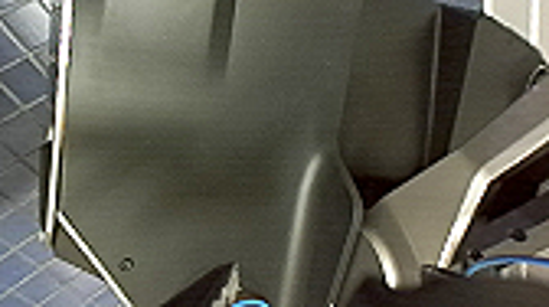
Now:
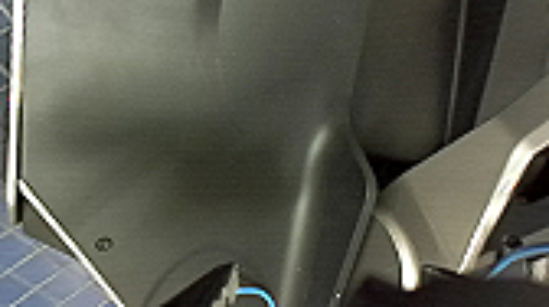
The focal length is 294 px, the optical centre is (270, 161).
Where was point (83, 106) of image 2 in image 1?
[112, 144]
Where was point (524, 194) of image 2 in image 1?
[485, 213]
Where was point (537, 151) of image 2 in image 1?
[494, 177]
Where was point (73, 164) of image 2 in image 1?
[102, 194]
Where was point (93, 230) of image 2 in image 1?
[117, 251]
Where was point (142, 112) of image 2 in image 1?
[161, 148]
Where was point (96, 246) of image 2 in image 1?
[119, 266]
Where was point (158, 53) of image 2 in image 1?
[175, 98]
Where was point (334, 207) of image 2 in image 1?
[326, 225]
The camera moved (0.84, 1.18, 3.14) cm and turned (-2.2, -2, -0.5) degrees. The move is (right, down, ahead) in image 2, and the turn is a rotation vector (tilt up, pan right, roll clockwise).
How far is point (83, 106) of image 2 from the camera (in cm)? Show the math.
In image 1: (112, 144)
Lens distortion: small
Corrected for the turn = (112, 144) rotated by (2.2, 2, 0.5) degrees = (125, 132)
Parallax in x = 125 − 83 = 42 px
Pixels from centre = 125 − 270 = -145 px
Depth = (focal length × move right − pixels from centre × move ahead) ÷ parallax = (294 × 0.84 − (-145) × 3.14) ÷ 42 = (246.96 − (-455.3)) ÷ 42 = 702.26 ÷ 42 = 16.7 cm
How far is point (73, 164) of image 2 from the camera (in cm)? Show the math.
In image 1: (102, 194)
Lens distortion: small
Corrected for the turn = (102, 194) rotated by (2.2, 2, 0.5) degrees = (116, 181)
Parallax in x = 116 − 73 = 43 px
Pixels from centre = 116 − 270 = -154 px
Depth = (focal length × move right − pixels from centre × move ahead) ÷ parallax = (294 × 0.84 − (-154) × 3.14) ÷ 43 = (246.96 − (-483.56)) ÷ 43 = 730.52 ÷ 43 = 17.0 cm
